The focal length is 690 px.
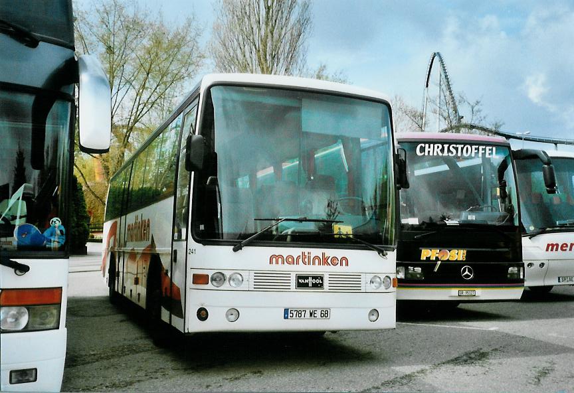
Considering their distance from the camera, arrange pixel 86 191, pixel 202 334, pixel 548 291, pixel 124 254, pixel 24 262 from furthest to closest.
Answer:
1. pixel 86 191
2. pixel 548 291
3. pixel 124 254
4. pixel 202 334
5. pixel 24 262

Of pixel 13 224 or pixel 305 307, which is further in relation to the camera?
pixel 305 307

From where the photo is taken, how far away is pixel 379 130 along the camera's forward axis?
764 centimetres

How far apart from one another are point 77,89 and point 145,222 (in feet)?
16.0

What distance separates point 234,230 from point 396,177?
205 centimetres

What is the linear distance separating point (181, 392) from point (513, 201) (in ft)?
23.0

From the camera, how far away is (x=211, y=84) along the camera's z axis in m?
7.04

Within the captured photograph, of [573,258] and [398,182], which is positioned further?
[573,258]

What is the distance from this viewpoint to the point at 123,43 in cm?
3281

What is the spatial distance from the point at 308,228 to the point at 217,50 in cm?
2932

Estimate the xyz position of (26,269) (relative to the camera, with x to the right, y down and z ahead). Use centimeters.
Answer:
(-174, 49, 457)

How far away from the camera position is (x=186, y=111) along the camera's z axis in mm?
8000

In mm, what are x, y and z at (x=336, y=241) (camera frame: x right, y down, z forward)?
(509, 468, 7051)

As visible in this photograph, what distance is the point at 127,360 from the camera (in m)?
7.57

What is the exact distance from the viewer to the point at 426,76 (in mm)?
43125

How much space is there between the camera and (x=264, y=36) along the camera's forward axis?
3447cm

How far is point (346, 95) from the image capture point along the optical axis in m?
7.54

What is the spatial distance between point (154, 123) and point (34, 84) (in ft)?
97.8

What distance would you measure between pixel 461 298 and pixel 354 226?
4.09 meters

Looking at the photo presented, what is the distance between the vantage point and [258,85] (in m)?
7.17

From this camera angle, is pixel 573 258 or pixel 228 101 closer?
pixel 228 101

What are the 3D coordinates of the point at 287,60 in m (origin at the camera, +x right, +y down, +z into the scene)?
(0.05, -6.87, 34.50)

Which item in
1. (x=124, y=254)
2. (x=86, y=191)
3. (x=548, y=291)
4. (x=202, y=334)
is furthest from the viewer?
(x=86, y=191)
